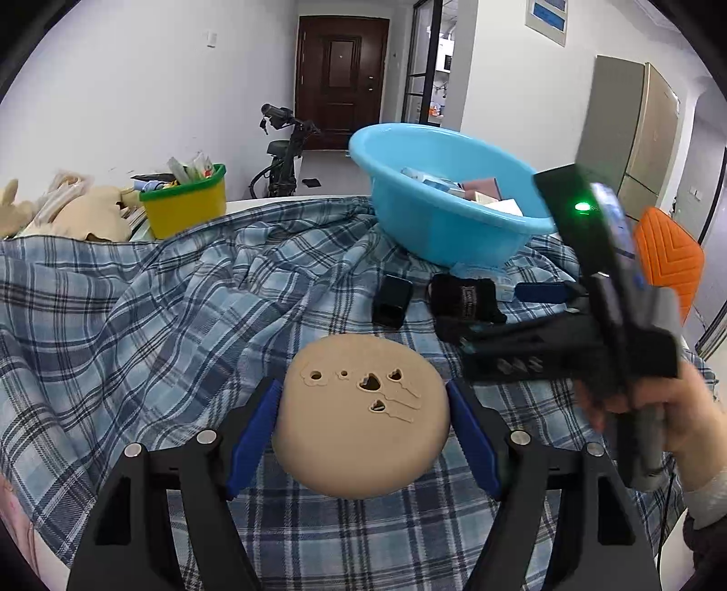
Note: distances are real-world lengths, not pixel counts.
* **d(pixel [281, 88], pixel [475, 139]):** 2.81 m
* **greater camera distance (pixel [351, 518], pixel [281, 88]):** pixel [281, 88]
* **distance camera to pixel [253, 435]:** 0.08 m
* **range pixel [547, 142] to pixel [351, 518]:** 2.03 m
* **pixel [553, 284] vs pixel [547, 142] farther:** pixel [547, 142]
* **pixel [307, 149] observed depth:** 3.60 m
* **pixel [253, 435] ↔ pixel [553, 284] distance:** 0.24 m
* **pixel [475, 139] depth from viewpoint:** 0.40 m
